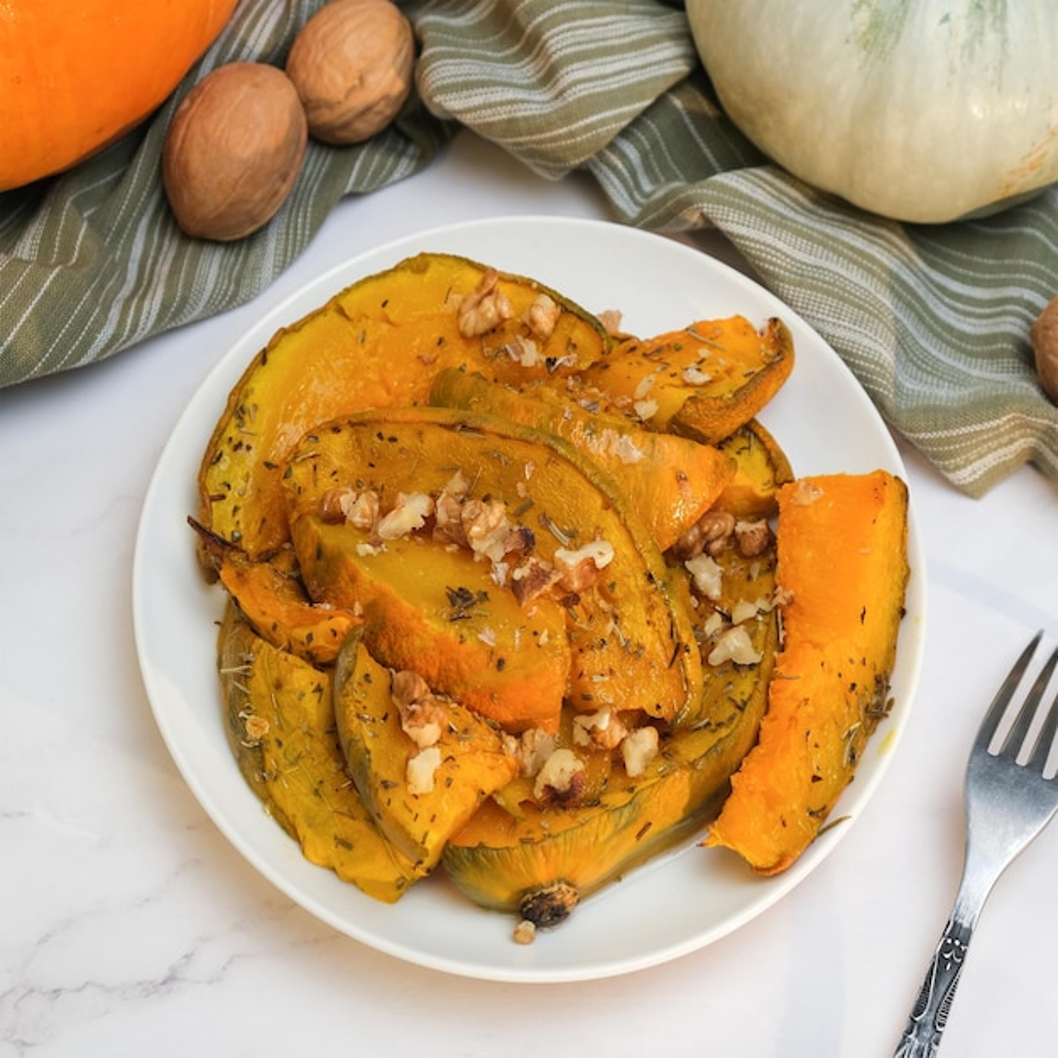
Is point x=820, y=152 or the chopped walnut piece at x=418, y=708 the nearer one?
It's the chopped walnut piece at x=418, y=708.
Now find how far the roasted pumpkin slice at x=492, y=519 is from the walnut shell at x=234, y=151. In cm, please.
My estimate is 16 centimeters.
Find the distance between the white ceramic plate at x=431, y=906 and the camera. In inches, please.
I'd estimate 18 inches.
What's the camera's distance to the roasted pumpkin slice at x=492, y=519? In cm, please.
45 centimeters.
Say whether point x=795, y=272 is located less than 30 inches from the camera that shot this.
Yes
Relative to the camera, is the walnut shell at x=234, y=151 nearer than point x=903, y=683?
No
